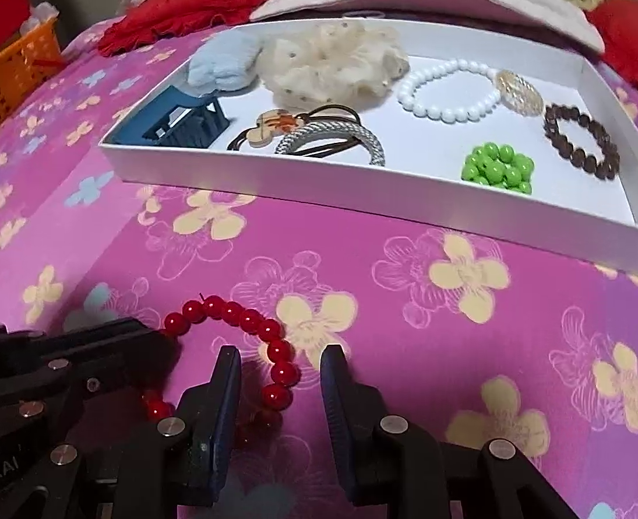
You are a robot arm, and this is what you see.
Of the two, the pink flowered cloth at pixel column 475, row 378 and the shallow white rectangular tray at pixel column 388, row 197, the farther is the shallow white rectangular tray.
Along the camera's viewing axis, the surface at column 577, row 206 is 16.0 centimeters out.
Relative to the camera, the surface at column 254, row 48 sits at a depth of 26.1 centimeters.
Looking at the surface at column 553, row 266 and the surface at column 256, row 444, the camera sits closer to the surface at column 256, row 444.
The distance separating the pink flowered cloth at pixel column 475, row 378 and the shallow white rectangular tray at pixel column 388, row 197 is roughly 8.4 centimeters.
